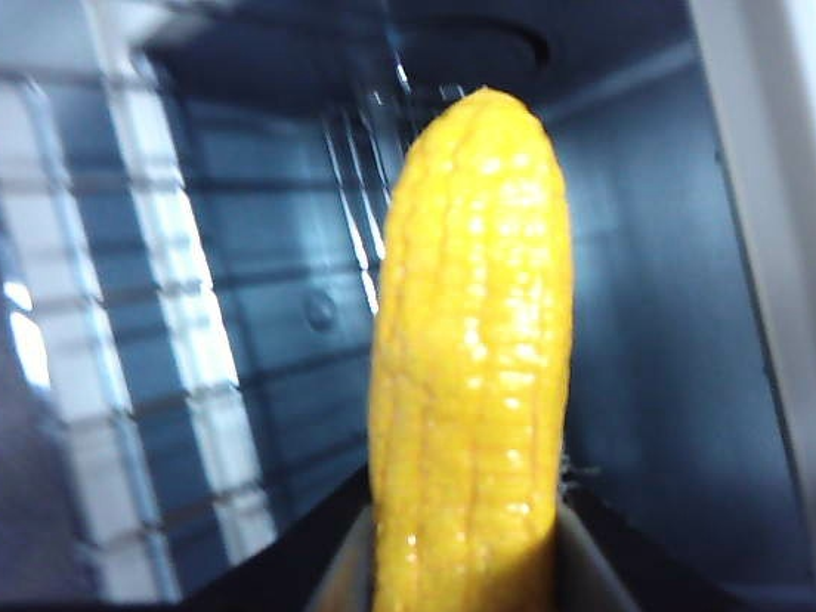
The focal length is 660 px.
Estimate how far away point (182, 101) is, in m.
0.20
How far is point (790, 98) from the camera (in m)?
0.10
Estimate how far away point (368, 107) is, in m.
0.25
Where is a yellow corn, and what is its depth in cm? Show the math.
Position in the image: (473, 321)
Opposite edges: (371, 398), (565, 399)
Size in pixels = sqrt((565 - 371)^2 + (399 - 398)^2) = 194 px
Real size ≈ 3.1 cm
Depth = focal length * real size / size in pixels = 660 * 3.1 / 194 = 10.5 cm
